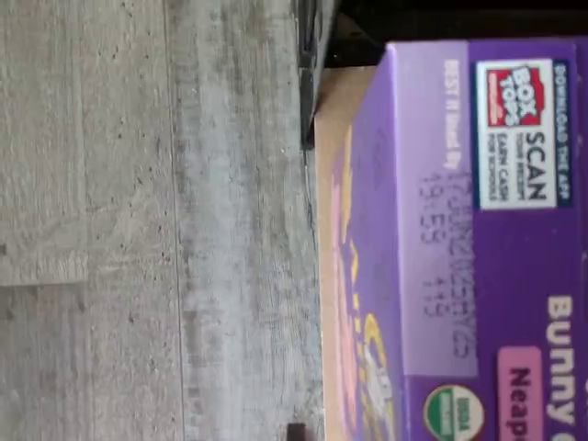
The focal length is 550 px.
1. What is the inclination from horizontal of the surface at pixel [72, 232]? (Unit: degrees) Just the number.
0
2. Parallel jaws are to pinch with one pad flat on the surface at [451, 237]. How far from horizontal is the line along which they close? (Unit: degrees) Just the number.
82
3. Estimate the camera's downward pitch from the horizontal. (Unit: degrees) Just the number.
87
